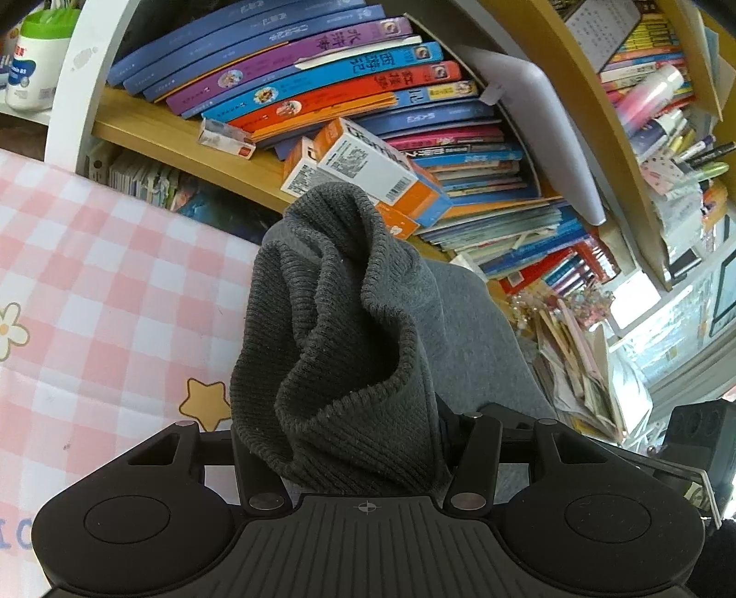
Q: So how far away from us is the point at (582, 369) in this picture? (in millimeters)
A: 460mm
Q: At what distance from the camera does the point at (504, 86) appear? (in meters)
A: 0.245m
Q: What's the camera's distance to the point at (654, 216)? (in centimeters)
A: 34.9cm
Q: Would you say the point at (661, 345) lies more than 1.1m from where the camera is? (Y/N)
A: Y
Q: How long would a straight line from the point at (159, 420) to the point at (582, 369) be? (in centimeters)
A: 54.4cm
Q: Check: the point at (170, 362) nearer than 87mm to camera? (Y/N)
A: N
